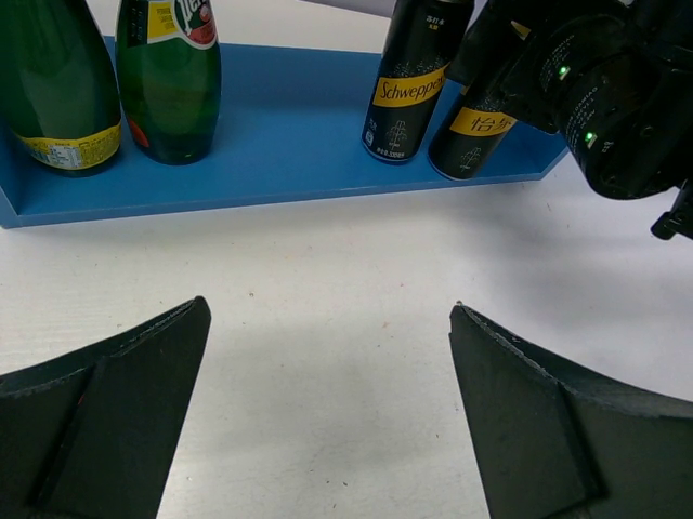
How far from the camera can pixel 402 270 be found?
1.181 ft

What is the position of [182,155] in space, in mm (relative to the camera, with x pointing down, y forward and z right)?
(-81, 318, -122)

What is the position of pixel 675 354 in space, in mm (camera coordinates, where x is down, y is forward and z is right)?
(90, 408, 322)

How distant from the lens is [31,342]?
0.820 ft

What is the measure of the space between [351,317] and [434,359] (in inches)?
2.84

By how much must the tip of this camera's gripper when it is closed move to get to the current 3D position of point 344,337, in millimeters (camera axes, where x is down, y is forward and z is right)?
(38, 163, 6)

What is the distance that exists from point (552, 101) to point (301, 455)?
0.263 metres

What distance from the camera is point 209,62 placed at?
10.80 inches

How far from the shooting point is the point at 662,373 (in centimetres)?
39.0

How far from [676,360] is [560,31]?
33.6cm

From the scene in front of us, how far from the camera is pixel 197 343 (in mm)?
139

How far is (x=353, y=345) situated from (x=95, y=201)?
0.210m

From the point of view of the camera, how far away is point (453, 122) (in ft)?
1.222

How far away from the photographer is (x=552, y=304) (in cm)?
39.3

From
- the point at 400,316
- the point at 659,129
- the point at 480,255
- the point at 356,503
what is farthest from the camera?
the point at 480,255

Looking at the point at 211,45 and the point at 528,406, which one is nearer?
the point at 528,406

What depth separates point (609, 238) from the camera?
1.545 feet

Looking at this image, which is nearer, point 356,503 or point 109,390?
point 109,390

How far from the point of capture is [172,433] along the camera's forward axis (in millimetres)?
120

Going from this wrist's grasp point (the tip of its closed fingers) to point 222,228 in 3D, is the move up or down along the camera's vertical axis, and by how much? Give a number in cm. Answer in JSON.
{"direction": "up", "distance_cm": 4.4}

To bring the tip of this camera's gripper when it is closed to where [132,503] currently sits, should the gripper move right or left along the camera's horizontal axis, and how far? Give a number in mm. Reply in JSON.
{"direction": "left", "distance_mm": 44}

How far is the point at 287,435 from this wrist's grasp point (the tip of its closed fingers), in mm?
152

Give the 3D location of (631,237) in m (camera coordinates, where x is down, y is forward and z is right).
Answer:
(-0.029, 0.485, 0.332)

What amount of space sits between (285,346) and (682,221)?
0.769 ft

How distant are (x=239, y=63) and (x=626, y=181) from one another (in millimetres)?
360

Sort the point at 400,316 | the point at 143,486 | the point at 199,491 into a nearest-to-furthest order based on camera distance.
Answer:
1. the point at 143,486
2. the point at 199,491
3. the point at 400,316

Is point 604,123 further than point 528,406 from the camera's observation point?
Yes
